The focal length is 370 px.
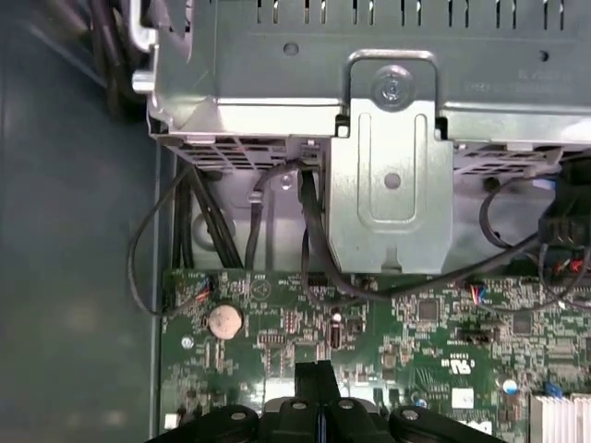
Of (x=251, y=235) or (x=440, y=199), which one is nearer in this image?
(x=440, y=199)

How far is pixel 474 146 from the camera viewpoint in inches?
5.99

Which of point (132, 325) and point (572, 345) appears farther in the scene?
point (572, 345)

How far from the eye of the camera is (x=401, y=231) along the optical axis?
14.1cm

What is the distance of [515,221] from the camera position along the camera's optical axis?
236 mm

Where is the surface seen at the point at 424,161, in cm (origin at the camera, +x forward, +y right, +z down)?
(14.2, 5.1, -2.5)

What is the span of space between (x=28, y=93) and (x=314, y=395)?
13.4 centimetres

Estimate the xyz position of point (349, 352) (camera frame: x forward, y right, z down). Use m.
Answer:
(0.222, 0.034, 0.077)

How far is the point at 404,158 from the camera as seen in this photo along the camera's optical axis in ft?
0.467

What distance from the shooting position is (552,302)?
8.64 inches

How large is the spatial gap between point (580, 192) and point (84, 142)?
0.211 meters

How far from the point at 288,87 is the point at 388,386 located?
181 millimetres

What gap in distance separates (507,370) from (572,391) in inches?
1.62

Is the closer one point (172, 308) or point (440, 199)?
point (440, 199)

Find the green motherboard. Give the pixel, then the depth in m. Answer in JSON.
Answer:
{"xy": [434, 323], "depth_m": 0.222}

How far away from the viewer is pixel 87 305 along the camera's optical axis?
0.147 metres

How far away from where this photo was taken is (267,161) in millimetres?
205

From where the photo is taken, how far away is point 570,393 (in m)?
0.220
